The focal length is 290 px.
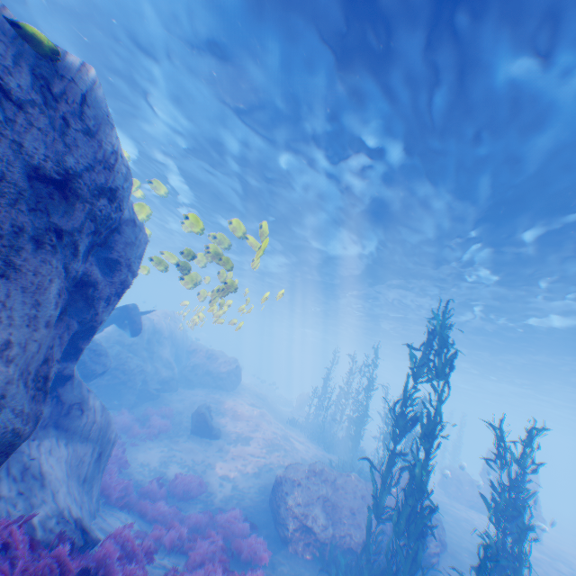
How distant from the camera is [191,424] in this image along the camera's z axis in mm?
17531

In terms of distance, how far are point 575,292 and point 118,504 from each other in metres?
21.9

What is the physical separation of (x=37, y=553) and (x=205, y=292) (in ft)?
28.1

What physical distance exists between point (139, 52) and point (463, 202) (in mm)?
14077

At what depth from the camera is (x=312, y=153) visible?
12.5 metres

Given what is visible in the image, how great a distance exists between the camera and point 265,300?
141 ft

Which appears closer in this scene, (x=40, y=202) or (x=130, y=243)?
(x=40, y=202)

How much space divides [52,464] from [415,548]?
898 centimetres

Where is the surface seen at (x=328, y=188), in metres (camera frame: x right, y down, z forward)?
(1.99, -4.94, 14.30)

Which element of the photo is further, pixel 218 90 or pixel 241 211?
pixel 241 211

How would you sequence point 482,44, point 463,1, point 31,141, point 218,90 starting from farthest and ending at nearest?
point 218,90, point 482,44, point 463,1, point 31,141

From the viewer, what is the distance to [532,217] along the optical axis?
1138 cm

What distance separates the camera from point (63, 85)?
14.0 ft

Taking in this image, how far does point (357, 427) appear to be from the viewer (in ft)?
60.1

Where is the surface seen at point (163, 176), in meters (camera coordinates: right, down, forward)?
(-8.39, -7.48, 19.39)

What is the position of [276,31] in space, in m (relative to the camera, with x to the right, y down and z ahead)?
(-0.33, -7.63, 8.55)

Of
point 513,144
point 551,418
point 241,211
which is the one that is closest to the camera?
point 513,144

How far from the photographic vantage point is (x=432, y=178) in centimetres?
1142

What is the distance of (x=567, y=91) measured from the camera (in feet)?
24.2

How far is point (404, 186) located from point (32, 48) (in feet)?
39.6

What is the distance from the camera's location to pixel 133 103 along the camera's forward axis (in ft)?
45.2

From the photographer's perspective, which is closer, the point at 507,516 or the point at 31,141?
the point at 31,141

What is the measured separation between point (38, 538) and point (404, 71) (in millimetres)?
12963
